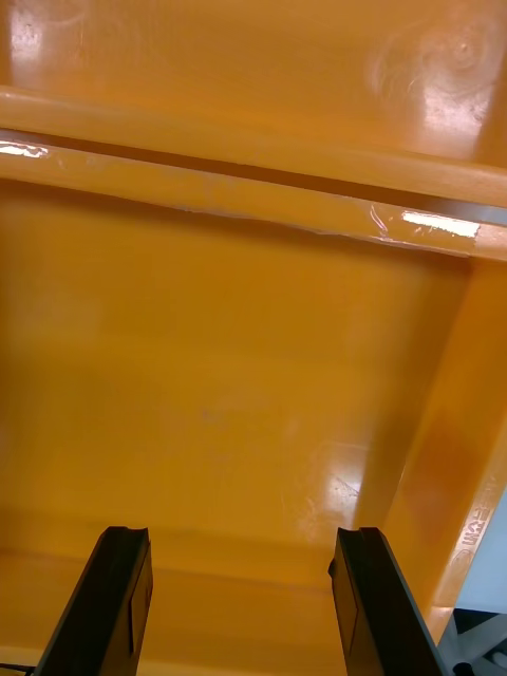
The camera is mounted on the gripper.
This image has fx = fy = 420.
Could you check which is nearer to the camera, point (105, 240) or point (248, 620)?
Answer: point (105, 240)
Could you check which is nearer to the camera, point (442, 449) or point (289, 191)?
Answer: point (289, 191)
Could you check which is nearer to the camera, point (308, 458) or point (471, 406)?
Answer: point (471, 406)
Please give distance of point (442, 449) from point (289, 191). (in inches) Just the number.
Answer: 7.6
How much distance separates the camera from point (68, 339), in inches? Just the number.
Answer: 10.1
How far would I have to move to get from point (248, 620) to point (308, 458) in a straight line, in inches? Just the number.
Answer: 4.8
